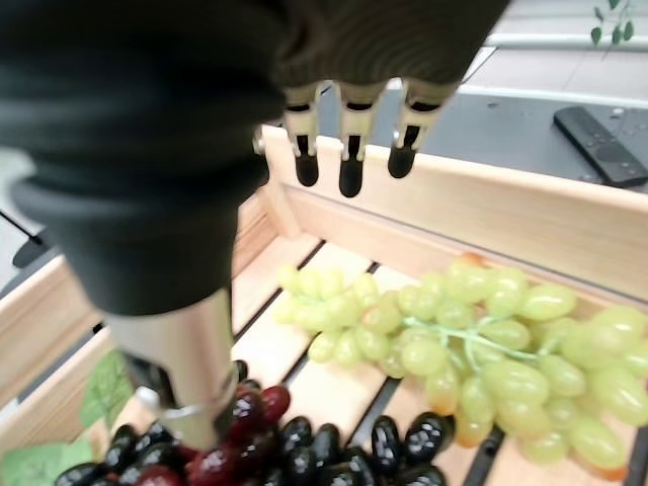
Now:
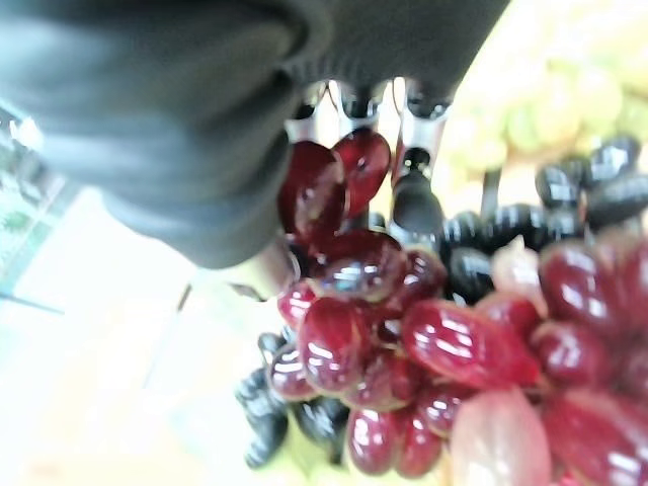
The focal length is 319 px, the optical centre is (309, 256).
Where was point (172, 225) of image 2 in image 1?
moved
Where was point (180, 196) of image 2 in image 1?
moved
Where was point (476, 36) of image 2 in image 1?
on the gripper
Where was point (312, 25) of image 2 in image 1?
on the gripper
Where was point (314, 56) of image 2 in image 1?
on the gripper
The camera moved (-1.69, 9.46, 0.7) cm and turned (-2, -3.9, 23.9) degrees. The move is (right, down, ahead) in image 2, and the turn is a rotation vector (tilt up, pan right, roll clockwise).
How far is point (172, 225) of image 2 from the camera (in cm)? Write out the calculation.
In image 1: it moved, so can't triangulate
Depth ≈ 6.7 cm
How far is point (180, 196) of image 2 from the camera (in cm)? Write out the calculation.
In image 1: it moved, so can't triangulate
Depth ≈ 6.1 cm
